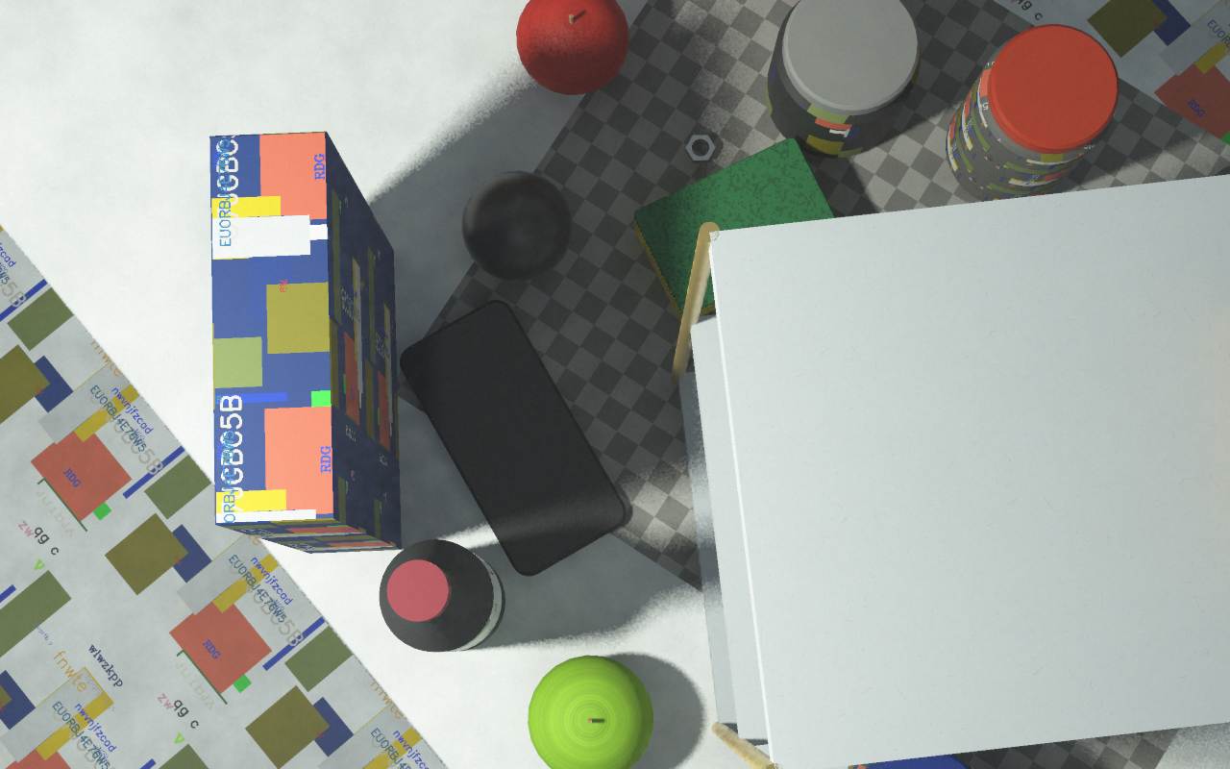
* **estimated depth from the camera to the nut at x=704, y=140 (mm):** 1229
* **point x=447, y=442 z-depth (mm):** 1203
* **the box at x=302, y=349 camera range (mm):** 930
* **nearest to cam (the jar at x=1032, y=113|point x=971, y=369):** point x=971, y=369
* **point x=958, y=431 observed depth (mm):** 780
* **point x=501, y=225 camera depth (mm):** 1162
